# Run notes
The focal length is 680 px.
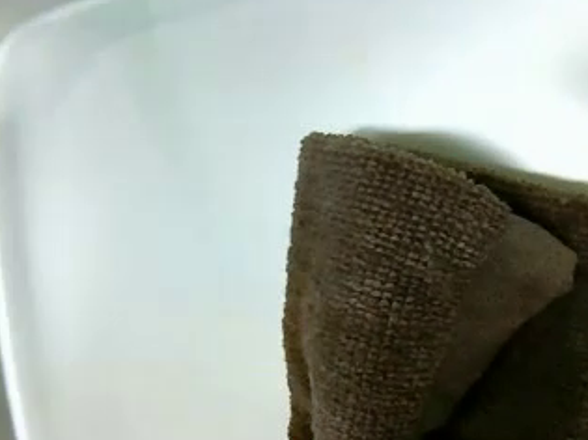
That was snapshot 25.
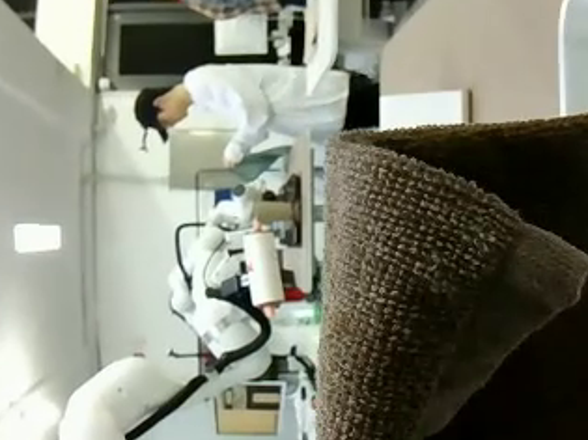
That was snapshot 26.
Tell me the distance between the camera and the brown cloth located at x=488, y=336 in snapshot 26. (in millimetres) 114 millimetres or so.
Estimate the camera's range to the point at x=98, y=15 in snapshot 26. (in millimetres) 5924 millimetres.
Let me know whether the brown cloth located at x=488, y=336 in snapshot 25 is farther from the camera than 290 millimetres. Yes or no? No.
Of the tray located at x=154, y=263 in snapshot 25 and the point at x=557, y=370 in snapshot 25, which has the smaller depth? Looks like the point at x=557, y=370 in snapshot 25.
